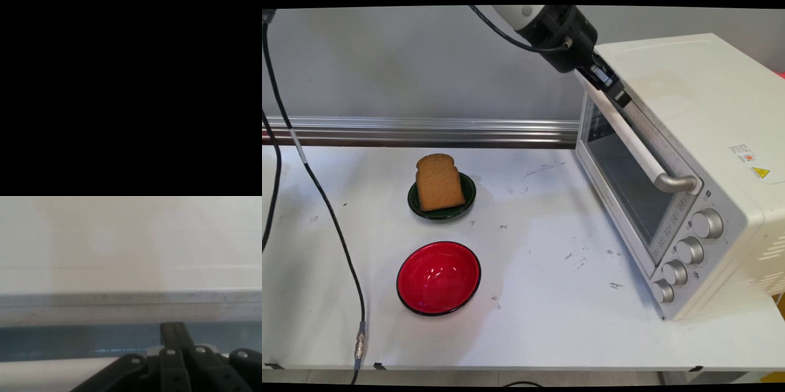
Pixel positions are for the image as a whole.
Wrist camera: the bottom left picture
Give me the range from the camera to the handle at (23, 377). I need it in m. I'd say 0.199 m.
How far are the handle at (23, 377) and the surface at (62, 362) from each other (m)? Straight line: 0.025 m.
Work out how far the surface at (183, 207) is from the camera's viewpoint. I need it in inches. 10.0 in, roughly.
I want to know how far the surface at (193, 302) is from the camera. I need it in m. 0.232 m or so.
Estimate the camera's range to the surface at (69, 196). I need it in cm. About 24.6 cm from the camera.
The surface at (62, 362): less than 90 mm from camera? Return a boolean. false
